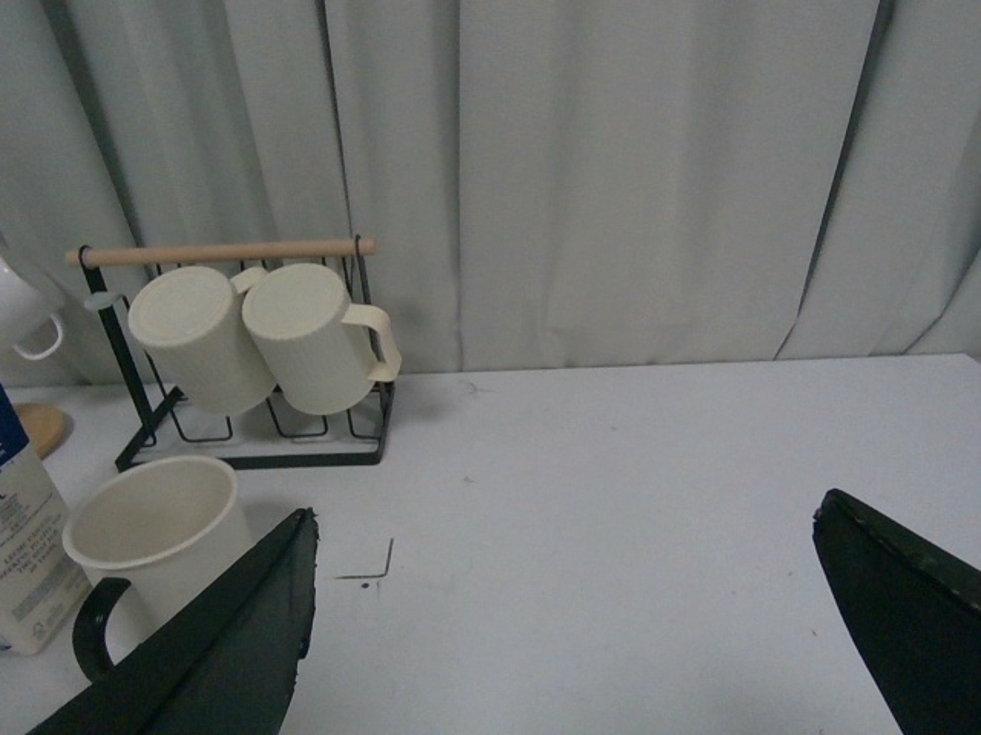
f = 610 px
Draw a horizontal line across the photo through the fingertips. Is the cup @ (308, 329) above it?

Yes.

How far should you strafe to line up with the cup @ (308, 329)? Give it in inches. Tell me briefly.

Estimate: 5.4 inches left.

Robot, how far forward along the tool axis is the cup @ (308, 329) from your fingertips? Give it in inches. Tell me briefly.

I'd say 12.1 inches.

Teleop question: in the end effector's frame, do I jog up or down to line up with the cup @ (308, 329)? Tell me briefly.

You'd move down.

